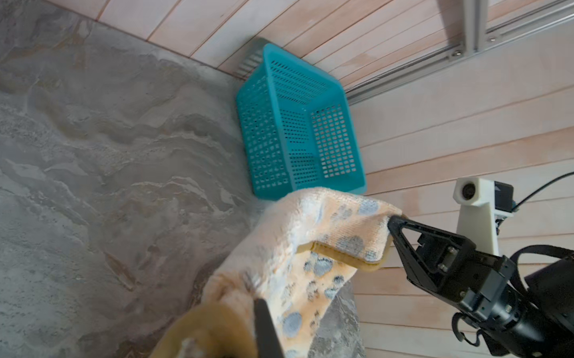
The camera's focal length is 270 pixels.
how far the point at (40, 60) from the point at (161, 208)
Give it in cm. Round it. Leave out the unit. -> 20
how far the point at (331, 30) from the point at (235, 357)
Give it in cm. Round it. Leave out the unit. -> 52
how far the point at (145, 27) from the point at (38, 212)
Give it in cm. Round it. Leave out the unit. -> 26
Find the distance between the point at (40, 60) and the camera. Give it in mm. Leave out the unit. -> 237
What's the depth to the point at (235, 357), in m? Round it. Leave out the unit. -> 0.07
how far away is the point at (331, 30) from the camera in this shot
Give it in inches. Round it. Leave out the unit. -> 19
